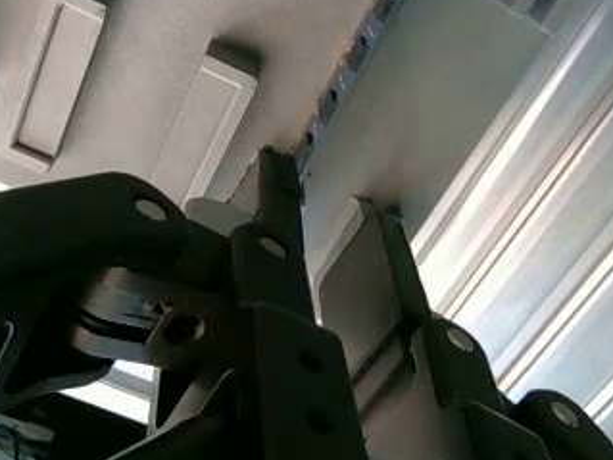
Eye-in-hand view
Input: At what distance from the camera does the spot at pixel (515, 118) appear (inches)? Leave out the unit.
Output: 9.8
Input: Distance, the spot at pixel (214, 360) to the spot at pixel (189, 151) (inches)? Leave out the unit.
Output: 5.6
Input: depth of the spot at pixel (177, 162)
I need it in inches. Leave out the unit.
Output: 9.5
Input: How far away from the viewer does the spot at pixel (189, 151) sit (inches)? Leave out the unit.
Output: 9.4
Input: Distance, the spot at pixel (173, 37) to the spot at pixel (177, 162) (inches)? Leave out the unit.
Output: 1.5
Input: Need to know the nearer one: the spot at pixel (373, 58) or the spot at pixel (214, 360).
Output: spot at pixel (214, 360)
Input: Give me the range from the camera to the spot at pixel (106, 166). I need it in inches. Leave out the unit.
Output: 9.8
